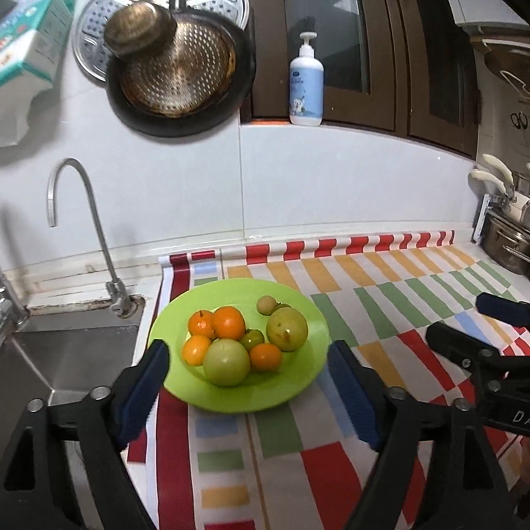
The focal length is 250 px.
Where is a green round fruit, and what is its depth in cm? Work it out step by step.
Location: (225, 365)
Endpoints: (226, 338), (226, 386)
Size in the image = 386 − 338 = 48 px
Actual size ≈ 4.9 cm
Depth = focal length × actual size / size in the image = 250 × 4.9 / 48 = 25.5 cm
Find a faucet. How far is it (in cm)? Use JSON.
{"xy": [123, 306], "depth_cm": 37.4}
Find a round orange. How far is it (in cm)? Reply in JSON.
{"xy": [266, 356], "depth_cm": 25.4}
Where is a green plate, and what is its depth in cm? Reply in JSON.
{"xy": [261, 391], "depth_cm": 23.5}
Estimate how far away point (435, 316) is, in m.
0.318
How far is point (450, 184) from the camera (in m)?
0.457
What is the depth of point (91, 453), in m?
0.045
